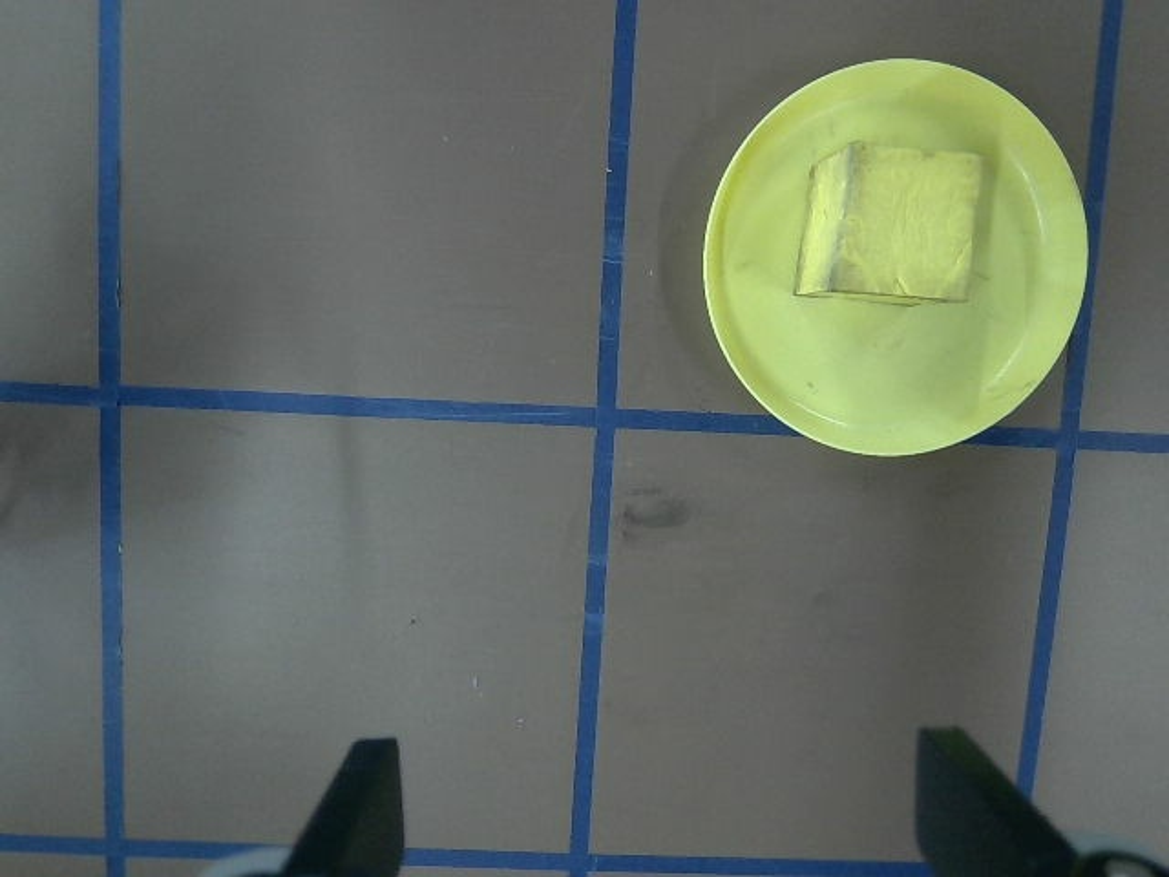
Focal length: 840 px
The yellow plate is roughly 0.185 metres across.
The z-distance from the camera to the yellow plate is 0.423 metres.
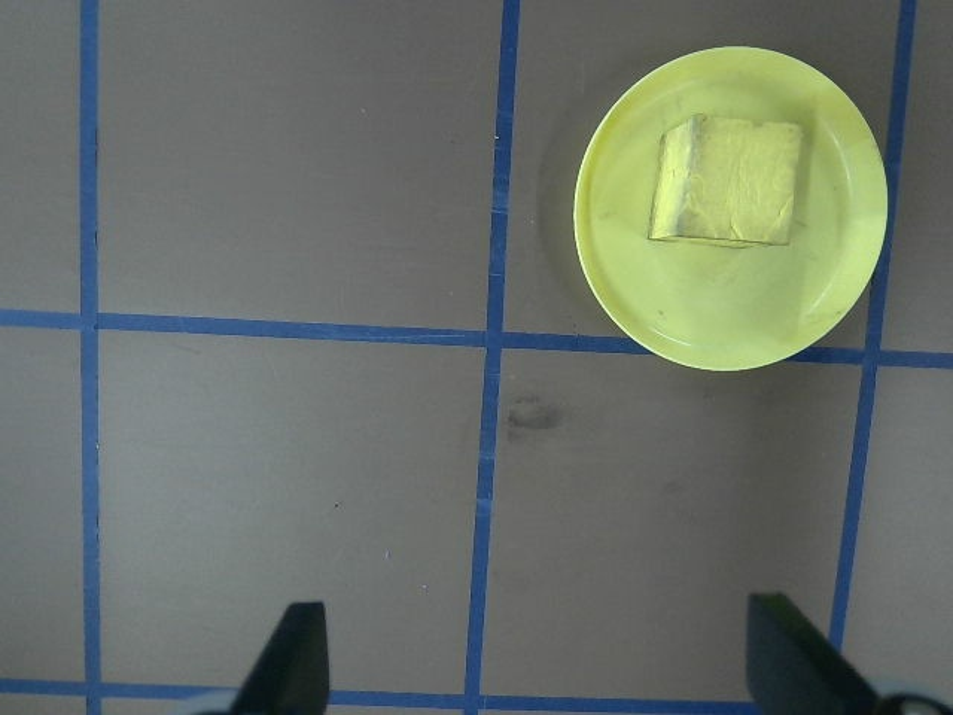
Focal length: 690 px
The z-distance from the camera to the yellow plate is 0.422 metres.
